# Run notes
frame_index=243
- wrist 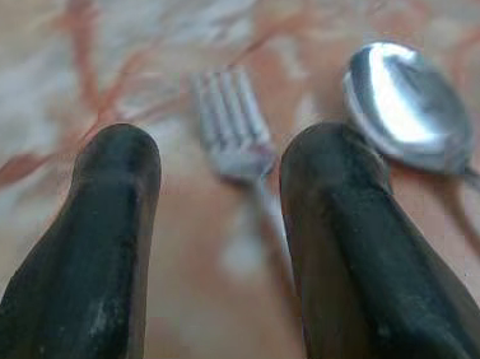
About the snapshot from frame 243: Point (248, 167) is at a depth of nineteen centimetres.
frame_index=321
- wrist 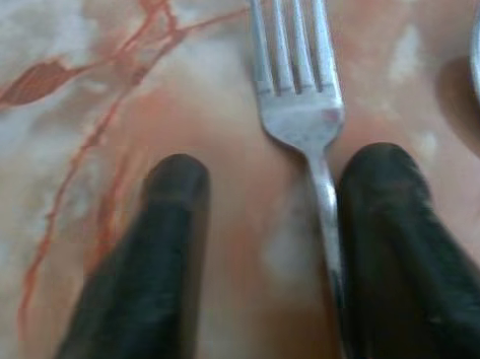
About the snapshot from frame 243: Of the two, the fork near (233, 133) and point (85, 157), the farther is the fork near (233, 133).
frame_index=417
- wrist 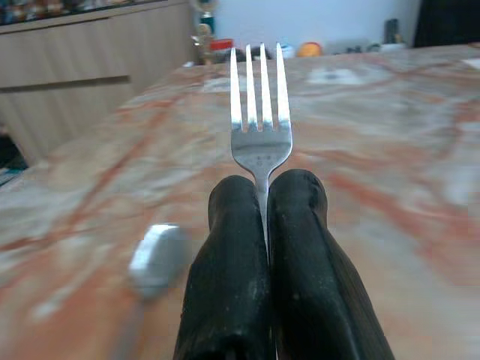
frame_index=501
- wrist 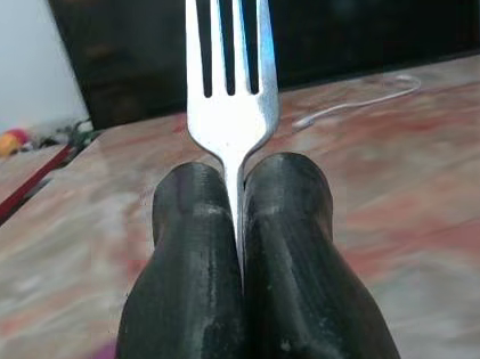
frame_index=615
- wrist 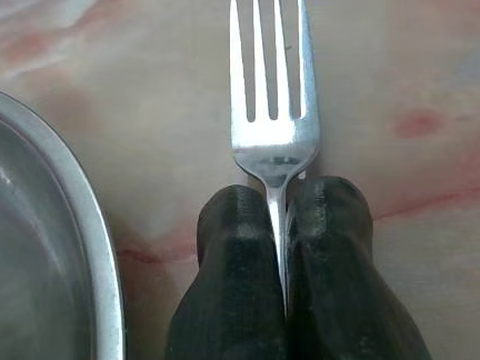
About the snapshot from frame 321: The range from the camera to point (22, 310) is ten centimetres.
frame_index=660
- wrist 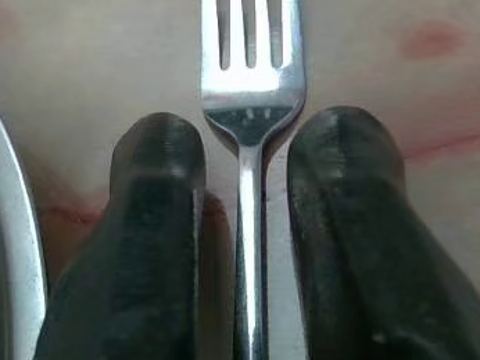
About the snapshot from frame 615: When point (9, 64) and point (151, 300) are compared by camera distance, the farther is point (9, 64).
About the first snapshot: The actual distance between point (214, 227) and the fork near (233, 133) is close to five centimetres.
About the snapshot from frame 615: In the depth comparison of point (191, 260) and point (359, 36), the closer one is point (191, 260).
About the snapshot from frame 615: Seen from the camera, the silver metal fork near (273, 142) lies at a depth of twelve centimetres.
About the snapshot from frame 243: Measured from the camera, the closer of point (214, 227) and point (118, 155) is point (118, 155).
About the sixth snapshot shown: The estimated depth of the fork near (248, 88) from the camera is twelve centimetres.
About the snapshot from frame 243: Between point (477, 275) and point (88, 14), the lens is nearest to point (477, 275).
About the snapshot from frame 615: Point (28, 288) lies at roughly twelve centimetres from the camera.
